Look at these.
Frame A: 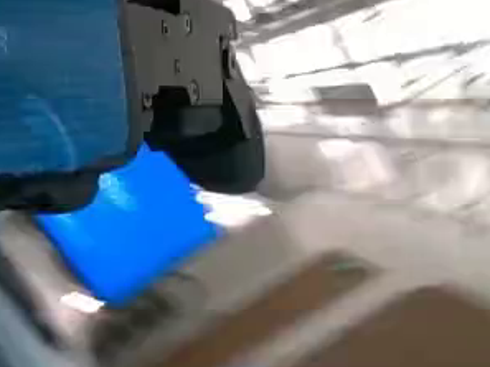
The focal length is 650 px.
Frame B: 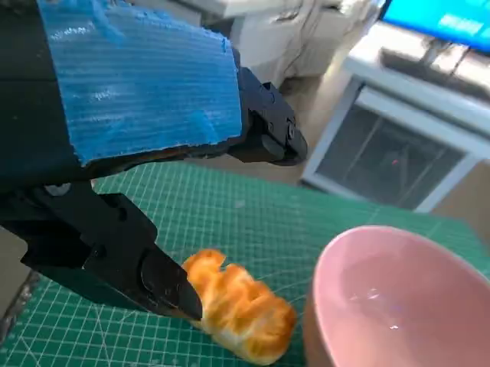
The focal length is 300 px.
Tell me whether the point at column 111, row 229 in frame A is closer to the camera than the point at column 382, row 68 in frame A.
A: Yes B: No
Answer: A
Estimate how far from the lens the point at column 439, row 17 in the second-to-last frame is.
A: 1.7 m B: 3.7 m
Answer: B
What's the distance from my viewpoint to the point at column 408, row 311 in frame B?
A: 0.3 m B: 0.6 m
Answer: A
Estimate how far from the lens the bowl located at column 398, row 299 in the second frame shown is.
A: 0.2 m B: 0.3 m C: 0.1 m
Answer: B
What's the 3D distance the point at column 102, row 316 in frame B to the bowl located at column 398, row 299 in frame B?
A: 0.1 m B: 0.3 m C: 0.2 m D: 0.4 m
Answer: B
